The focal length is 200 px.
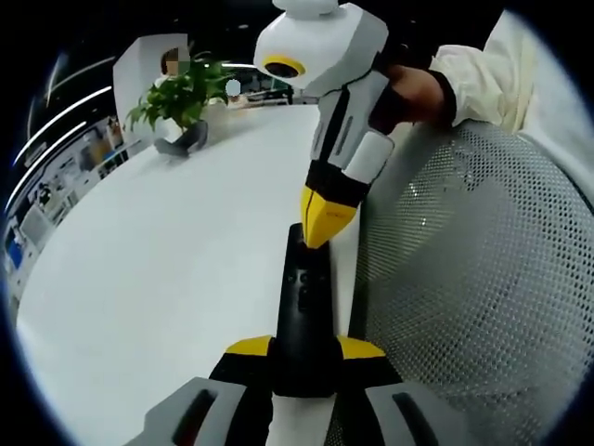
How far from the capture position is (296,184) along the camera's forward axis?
27.4cm

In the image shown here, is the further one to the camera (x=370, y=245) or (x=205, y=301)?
(x=370, y=245)

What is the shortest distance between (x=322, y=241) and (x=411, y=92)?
127mm

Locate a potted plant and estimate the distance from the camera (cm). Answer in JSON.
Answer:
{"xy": [181, 102], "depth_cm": 37.7}

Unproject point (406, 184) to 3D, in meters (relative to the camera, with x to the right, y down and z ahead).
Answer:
(0.096, -0.052, 0.167)

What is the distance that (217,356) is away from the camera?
0.110m

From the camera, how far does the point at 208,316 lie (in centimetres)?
13.3

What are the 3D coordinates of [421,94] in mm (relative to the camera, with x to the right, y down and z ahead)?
(77, -97, 88)

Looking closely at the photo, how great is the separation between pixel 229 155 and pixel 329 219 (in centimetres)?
36.4

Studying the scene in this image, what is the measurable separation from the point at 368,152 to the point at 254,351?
4.59 inches

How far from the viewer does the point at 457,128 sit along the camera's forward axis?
10.7 cm

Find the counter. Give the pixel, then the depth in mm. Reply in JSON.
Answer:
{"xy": [167, 279], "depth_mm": 157}

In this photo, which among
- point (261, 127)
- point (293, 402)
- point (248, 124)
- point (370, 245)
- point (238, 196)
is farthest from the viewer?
point (248, 124)

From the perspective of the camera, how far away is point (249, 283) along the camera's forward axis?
0.515 ft

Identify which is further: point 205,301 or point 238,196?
point 238,196

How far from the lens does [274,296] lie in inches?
5.83

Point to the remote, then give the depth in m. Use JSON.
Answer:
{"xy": [302, 321], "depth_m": 0.111}

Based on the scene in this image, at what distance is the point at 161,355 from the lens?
102 mm

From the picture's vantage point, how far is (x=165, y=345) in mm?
110

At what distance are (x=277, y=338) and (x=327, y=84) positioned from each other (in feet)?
0.553
